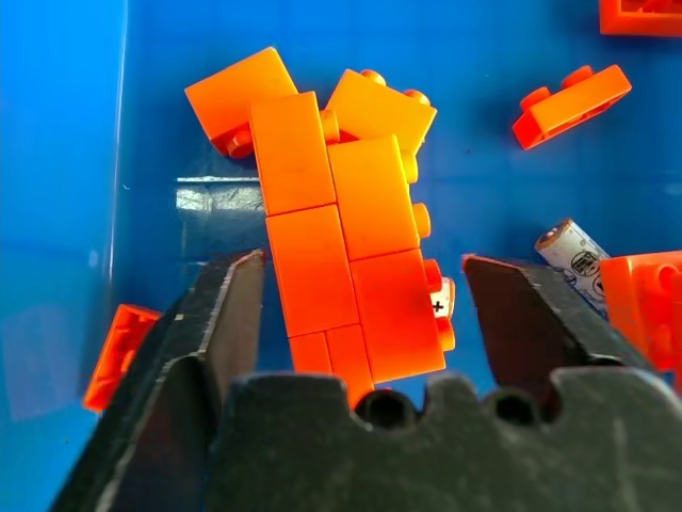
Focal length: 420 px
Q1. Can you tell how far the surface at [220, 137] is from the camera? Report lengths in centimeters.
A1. 12.2 centimeters.

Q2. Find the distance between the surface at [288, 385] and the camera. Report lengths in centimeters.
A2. 5.8 centimeters.

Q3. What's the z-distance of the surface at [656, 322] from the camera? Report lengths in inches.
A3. 4.1 inches.

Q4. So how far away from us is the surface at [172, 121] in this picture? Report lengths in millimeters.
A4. 140 millimeters.

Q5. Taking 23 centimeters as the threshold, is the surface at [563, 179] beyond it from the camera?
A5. No.

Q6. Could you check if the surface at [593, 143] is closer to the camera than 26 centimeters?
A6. Yes.

